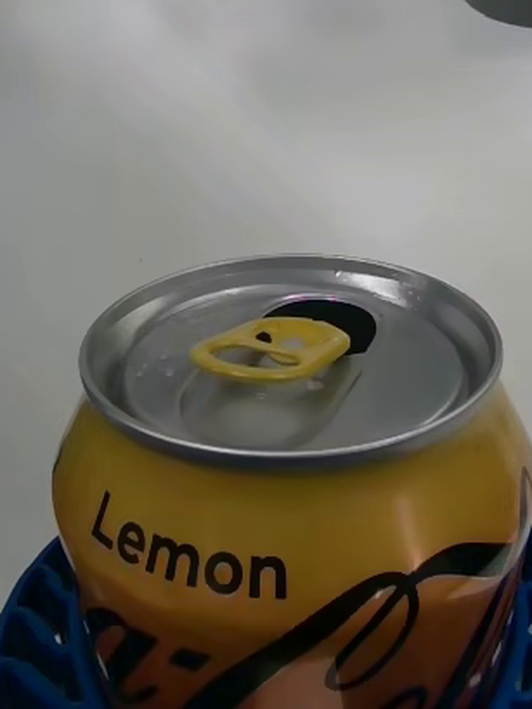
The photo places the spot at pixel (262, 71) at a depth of 50.6 centimetres.
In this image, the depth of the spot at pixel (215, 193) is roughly 41.7 centimetres.
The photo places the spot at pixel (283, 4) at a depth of 57.9 centimetres.
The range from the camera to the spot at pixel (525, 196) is 37.9 centimetres.
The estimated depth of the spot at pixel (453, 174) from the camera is 40.1 centimetres.
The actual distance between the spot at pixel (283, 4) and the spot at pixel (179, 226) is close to 30.1 centimetres.
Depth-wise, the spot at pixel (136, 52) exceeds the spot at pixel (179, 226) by 15.1 centimetres.
